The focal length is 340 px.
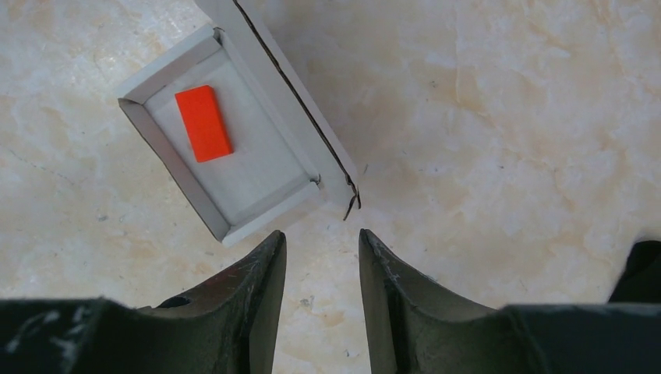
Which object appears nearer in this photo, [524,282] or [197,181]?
[197,181]

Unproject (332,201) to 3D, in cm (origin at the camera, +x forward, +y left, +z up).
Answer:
(26.6, -0.1, -1.0)

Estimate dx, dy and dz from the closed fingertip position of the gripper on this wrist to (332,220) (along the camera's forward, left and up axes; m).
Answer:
(0.119, -0.005, -0.005)

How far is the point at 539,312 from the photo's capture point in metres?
0.033

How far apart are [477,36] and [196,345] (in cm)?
28.3

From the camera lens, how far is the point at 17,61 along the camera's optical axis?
0.237 meters

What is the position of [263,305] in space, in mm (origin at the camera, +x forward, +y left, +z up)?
(93, 19, -32)

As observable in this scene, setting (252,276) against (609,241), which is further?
(609,241)

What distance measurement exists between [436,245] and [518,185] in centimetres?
8.3

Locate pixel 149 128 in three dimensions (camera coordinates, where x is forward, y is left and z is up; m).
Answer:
(0.239, 0.129, 0.043)

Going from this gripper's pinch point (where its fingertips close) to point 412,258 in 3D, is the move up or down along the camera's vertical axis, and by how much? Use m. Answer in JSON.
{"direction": "down", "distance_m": 0.036}

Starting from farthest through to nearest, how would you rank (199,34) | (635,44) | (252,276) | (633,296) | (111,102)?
(633,296)
(635,44)
(111,102)
(199,34)
(252,276)

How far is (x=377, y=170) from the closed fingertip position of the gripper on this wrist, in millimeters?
128

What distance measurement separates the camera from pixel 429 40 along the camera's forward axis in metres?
0.254

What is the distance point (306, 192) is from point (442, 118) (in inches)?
4.79

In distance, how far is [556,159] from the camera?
10.77 inches

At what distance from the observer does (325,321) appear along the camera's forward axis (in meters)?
0.279

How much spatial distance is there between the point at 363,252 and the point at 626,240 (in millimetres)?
293

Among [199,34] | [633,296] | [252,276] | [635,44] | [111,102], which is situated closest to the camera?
[252,276]

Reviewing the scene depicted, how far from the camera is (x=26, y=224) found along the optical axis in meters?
0.253

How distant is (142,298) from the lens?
0.266 m

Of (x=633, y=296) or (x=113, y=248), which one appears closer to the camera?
(x=113, y=248)

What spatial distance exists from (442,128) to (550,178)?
0.334ft

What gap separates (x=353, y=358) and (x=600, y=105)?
29.2 centimetres

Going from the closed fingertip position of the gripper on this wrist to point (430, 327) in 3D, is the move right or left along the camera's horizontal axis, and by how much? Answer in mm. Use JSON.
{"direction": "right", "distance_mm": 18}

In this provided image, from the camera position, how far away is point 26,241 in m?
0.254

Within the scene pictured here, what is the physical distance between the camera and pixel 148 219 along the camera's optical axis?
0.847 ft
